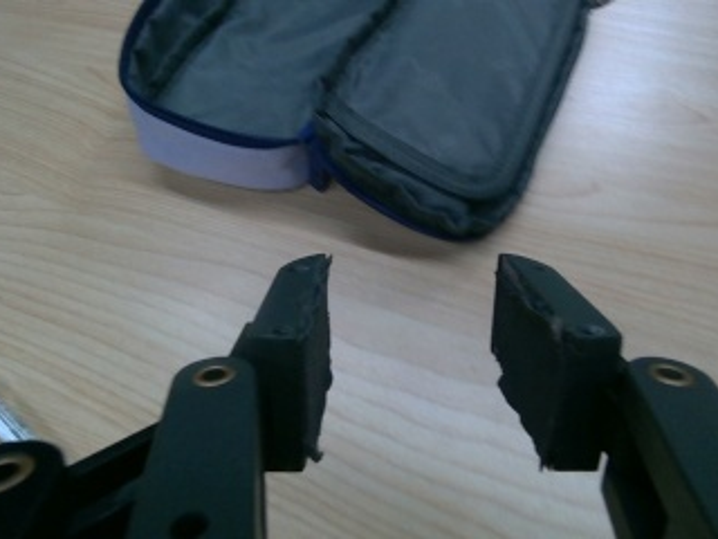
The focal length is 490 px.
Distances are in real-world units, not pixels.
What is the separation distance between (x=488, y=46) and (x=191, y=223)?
178 millimetres

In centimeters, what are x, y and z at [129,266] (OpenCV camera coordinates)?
(-10.7, -0.2, 23.0)

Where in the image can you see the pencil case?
[371,90]

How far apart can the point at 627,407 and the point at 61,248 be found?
251 millimetres

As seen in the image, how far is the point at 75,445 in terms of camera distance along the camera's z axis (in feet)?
0.620

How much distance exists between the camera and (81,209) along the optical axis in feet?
0.821

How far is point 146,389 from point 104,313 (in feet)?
0.145

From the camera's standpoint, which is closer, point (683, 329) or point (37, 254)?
point (683, 329)

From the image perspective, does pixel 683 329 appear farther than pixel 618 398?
Yes

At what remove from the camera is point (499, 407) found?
0.181m

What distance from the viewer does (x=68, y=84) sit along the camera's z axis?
30.4 cm

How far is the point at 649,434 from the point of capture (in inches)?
2.39

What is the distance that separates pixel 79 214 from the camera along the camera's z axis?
24.9 centimetres

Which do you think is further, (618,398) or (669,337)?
(669,337)

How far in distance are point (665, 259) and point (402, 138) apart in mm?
126

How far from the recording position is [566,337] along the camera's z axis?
0.236ft

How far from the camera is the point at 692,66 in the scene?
26.5cm

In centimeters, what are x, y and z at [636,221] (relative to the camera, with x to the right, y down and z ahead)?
(12.7, -2.2, 21.8)
